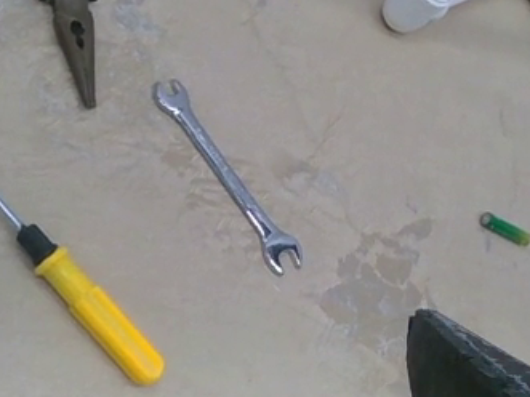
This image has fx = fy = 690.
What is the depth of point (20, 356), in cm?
32.7
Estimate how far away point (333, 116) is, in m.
0.47
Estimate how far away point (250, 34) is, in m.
0.45
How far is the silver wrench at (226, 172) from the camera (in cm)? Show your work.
Real size: about 12.2 cm
Edge pixels: (165, 81), (281, 252)
Size in pixels = sqrt((281 - 165)^2 + (252 - 81)^2) = 207 px
Depth = focal length * real size / size in pixels = 690 * 12.2 / 207 = 40.7 cm
